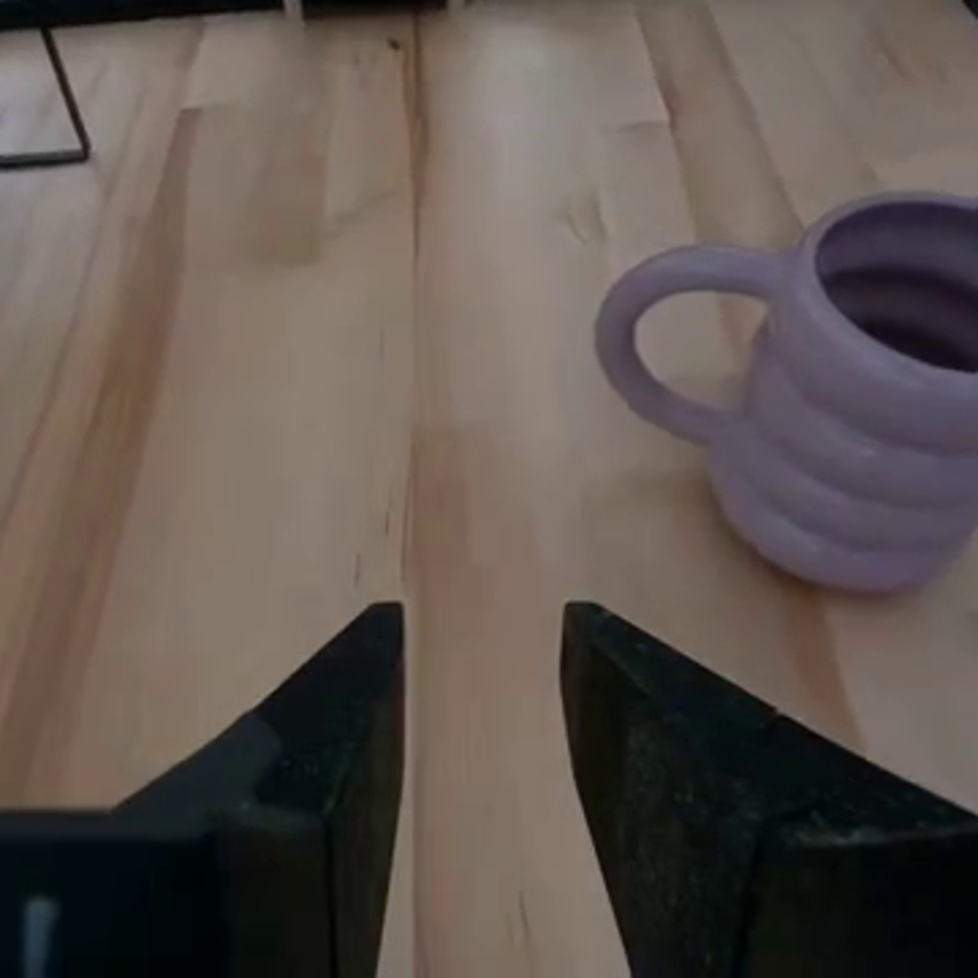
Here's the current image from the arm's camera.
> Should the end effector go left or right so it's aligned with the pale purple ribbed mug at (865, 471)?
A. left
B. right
B.
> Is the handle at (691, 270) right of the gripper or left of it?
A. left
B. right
B.
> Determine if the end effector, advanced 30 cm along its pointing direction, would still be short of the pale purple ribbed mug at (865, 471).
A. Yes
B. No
B.
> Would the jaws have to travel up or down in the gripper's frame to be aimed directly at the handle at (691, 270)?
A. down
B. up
B.
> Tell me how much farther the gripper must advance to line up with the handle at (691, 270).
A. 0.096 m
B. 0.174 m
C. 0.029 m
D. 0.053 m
B.
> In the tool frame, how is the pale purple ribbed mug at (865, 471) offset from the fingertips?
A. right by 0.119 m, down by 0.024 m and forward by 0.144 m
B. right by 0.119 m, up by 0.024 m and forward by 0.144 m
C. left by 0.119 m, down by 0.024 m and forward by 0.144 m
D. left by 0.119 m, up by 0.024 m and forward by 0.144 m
A.
